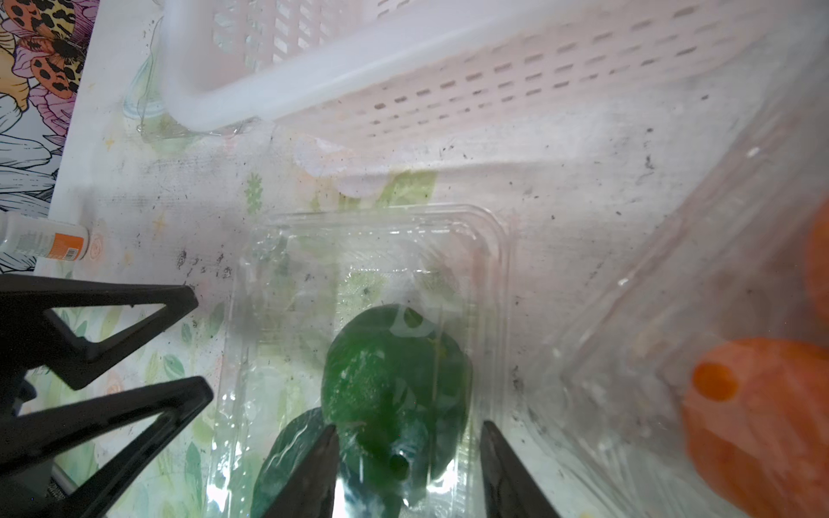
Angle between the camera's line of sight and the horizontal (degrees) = 66
